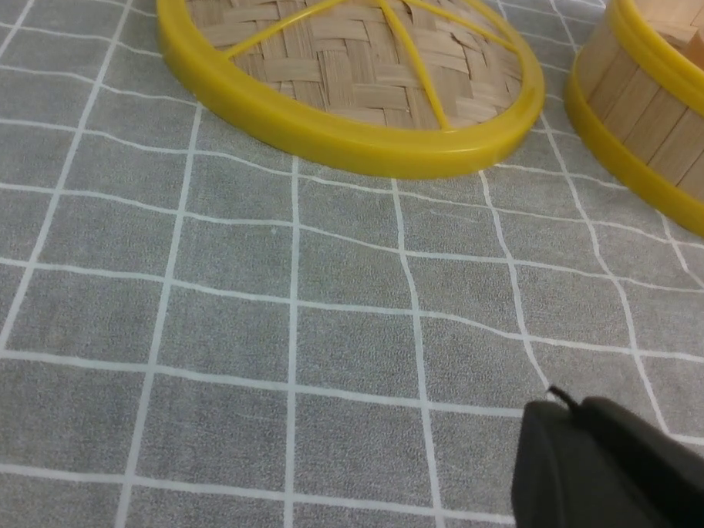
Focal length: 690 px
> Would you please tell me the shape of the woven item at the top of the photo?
Round and flat
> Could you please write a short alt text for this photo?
A round woven item with a yellow rim and part of a yellow-banded wooden container rest on a grey checked cloth.
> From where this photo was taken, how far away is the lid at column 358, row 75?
~342 mm
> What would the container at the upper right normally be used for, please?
Holding or steaming food
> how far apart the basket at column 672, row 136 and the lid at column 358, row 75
~160 mm
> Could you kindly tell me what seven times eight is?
Seven times eight is fifty-six.
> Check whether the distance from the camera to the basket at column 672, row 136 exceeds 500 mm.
nope
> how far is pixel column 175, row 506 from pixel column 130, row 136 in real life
~171 mm
